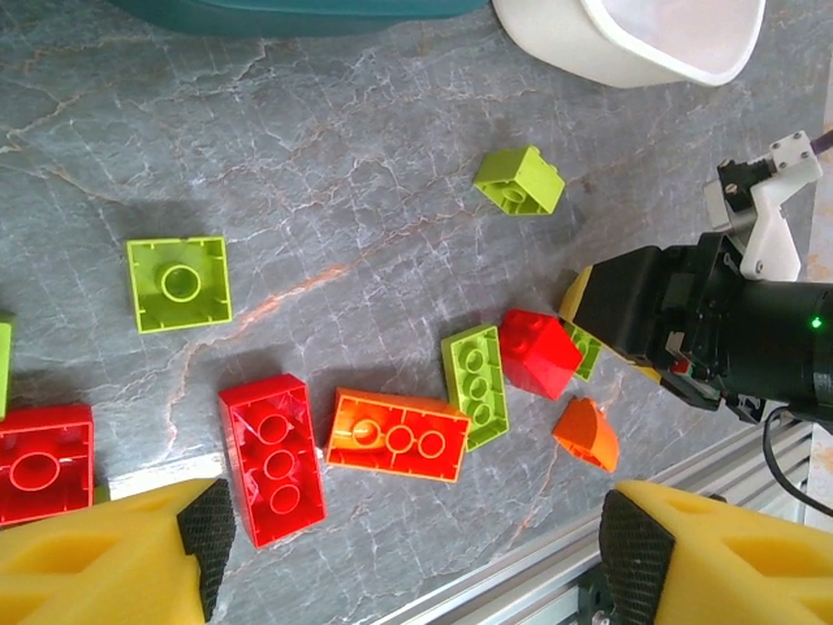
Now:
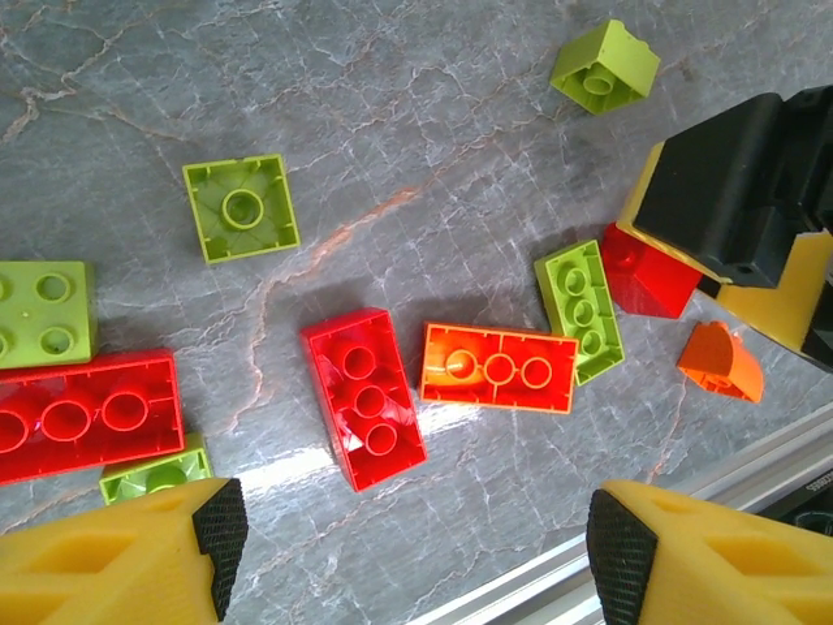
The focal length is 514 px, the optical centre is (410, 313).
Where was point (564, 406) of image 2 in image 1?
[452, 476]
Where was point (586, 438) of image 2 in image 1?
[468, 494]
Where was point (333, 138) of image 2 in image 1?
[273, 216]
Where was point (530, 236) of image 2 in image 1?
[440, 315]
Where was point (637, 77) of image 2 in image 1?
[545, 197]
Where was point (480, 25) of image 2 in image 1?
[419, 127]
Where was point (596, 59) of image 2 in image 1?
[513, 178]
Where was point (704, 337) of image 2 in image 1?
[576, 411]
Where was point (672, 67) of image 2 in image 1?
[576, 179]
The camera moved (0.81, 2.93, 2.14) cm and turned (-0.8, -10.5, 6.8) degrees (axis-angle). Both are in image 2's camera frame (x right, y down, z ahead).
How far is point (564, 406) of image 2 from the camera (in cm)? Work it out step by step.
In image 1: (452, 476)
Lens distortion: small
Corrected for the turn = (452, 476) rotated by (0.8, 10.5, -6.8) degrees = (568, 462)
Disparity in y = 462 - 406 = 56 px
Pixels from centre = 462 - 313 = 149 px
Depth = (focal length * move down - pixels from centre * move ahead) / disparity = (514 * 2.93 - 149 * 2.14) / 56 = (1506.02 - 318.86) / 56 = 1187.16 / 56 = 21.2 cm
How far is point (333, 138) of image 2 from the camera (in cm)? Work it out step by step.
In image 1: (273, 216)
Lens distortion: small
Corrected for the turn = (273, 216) rotated by (0.8, 10.5, -6.8) degrees = (359, 223)
Disparity in y = 223 - 138 = 85 px
Pixels from centre = 223 - 313 = -90 px
Depth = (focal length * move down - pixels from centre * move ahead) / disparity = (514 * 2.93 - (-90) * 2.14) / 85 = (1506.02 - (-192.6)) / 85 = 1698.62 / 85 = 20.0 cm
